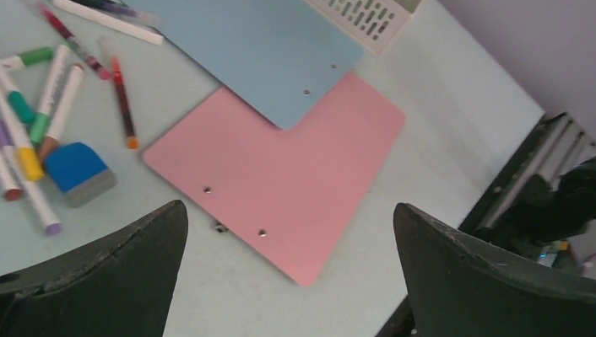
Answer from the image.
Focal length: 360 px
estimated depth of the point at (587, 57)	0.648 m
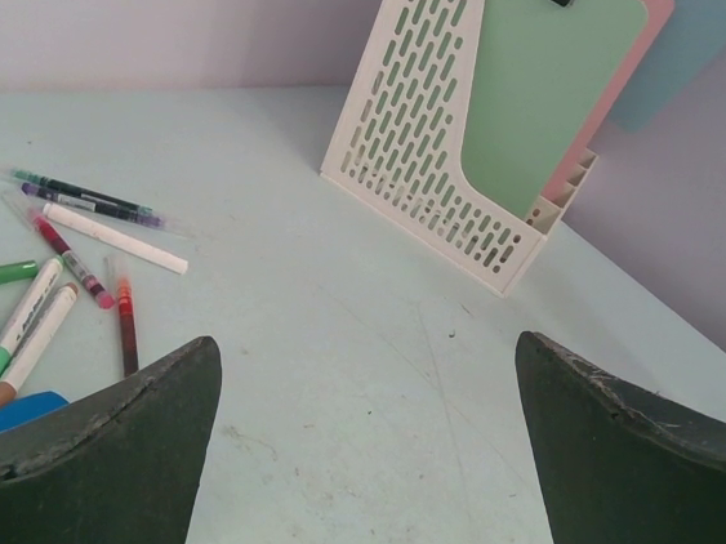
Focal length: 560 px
estimated depth of the point at (67, 66)	0.586 m
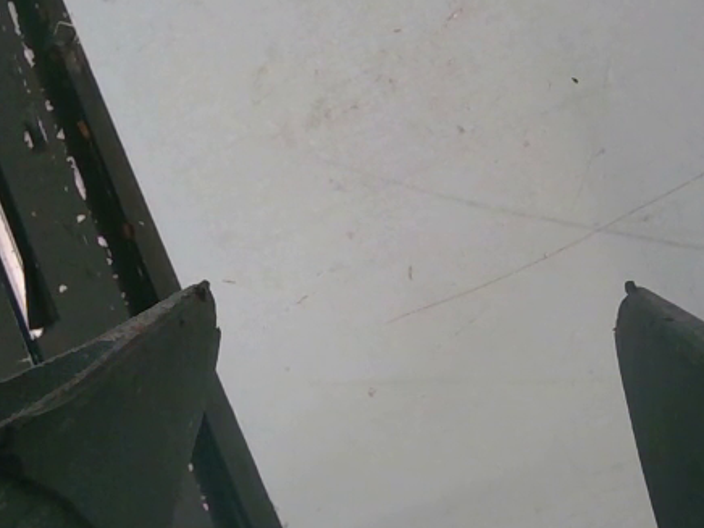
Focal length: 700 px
estimated depth of the point at (55, 4)	0.394 m
